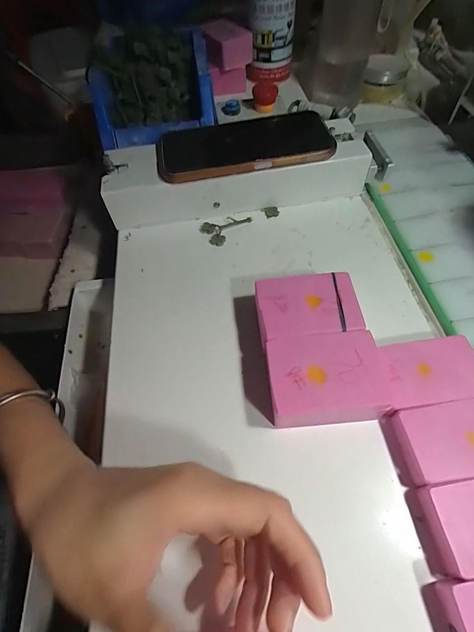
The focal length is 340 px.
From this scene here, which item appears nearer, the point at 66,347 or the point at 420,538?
the point at 420,538

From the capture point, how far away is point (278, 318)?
0.241 m

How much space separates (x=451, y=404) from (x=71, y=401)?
12.04 inches

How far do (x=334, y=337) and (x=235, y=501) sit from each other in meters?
0.126

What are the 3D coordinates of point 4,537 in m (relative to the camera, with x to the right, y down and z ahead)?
(-0.204, 0.194, 0.300)

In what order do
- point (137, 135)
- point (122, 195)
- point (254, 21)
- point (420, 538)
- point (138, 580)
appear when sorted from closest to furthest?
point (138, 580) → point (420, 538) → point (122, 195) → point (137, 135) → point (254, 21)

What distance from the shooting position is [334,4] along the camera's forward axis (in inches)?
14.88

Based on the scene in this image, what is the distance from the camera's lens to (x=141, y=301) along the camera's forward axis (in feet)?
0.985

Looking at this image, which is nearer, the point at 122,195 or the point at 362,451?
the point at 362,451

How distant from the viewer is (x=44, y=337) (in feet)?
1.234

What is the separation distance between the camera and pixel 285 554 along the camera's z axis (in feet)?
0.455

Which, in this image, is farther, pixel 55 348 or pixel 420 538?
pixel 55 348

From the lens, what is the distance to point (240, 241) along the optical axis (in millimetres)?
329

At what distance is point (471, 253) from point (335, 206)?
0.128 m

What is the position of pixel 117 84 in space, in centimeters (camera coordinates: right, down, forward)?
(-12.8, -25.0, 36.8)

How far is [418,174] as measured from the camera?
1.160 feet

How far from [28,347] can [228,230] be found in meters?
0.257

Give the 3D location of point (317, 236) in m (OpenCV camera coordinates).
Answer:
(0.076, -0.076, 0.325)

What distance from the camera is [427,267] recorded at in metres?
0.292

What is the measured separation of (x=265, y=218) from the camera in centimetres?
34.3

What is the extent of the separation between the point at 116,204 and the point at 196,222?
0.254ft

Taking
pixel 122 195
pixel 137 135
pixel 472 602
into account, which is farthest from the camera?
pixel 137 135

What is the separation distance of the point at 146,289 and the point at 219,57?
1.065 ft
